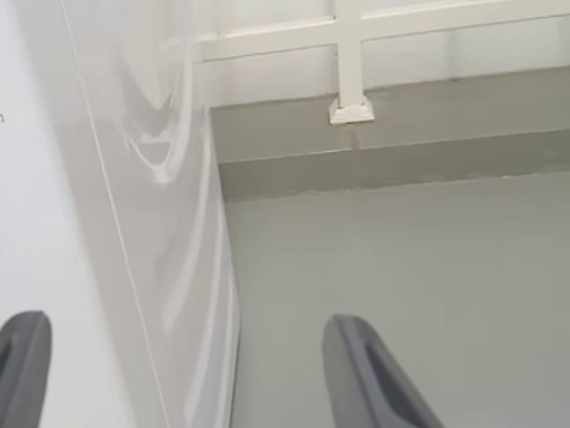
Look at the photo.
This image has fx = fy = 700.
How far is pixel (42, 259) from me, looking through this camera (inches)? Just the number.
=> 12.7
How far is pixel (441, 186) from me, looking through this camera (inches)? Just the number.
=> 45.8
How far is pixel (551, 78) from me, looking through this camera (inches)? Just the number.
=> 50.9
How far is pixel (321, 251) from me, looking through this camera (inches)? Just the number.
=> 40.5
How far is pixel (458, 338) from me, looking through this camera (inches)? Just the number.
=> 32.7
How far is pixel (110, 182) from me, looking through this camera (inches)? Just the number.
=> 14.4
